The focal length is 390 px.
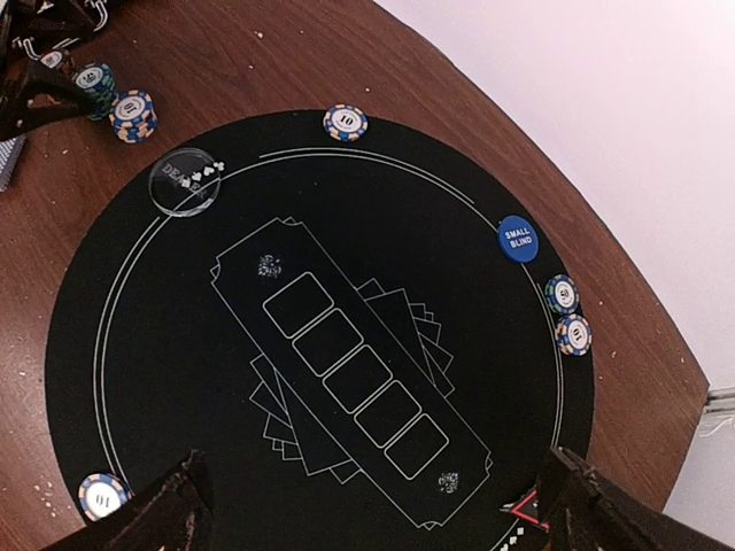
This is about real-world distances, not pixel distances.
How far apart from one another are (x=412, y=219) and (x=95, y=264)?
0.27m

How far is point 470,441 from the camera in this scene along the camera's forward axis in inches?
11.44

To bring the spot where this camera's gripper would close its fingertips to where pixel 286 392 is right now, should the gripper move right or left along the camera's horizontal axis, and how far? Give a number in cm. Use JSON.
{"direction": "left", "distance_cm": 6.3}

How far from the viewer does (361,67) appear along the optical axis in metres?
0.38

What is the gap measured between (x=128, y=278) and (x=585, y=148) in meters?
0.47

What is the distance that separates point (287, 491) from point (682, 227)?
481mm

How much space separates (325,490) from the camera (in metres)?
0.25

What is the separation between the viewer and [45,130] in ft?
0.86

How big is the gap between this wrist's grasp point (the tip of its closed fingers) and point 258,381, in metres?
0.19

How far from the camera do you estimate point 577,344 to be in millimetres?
333

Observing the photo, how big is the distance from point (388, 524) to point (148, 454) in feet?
0.60

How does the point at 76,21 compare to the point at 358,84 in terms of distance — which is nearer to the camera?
the point at 76,21

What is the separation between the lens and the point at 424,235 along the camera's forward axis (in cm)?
33.6

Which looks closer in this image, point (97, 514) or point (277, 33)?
point (97, 514)

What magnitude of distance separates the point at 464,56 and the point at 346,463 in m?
0.45

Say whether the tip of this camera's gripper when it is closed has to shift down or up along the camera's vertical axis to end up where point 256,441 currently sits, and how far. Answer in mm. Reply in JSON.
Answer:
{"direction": "down", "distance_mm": 64}

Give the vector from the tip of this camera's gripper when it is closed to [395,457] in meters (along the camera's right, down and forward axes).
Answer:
(0.015, 0.085, 0.179)

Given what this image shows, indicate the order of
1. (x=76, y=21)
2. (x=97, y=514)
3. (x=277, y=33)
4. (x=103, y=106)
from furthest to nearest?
(x=277, y=33)
(x=103, y=106)
(x=76, y=21)
(x=97, y=514)

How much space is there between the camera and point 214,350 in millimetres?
259

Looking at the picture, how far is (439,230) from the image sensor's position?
34.2 centimetres

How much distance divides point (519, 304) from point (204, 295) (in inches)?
10.60

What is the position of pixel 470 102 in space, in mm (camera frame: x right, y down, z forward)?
(113, -196, 413)

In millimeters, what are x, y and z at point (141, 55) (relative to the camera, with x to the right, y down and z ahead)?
(-242, -227, 315)

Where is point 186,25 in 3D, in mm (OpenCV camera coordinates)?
(-208, -275, 341)

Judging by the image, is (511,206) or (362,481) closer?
(362,481)

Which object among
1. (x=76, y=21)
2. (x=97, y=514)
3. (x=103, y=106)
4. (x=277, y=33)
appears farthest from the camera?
(x=277, y=33)

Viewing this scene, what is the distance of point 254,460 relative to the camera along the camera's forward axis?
0.797 feet
